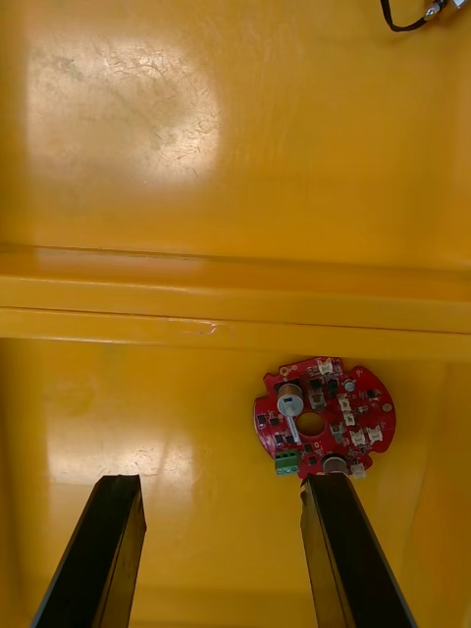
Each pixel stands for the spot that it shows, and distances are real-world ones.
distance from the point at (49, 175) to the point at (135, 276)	9.2 cm.
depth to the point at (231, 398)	26.1 cm.
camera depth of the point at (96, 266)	20.5 cm.
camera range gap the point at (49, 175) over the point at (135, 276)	3.4 cm.
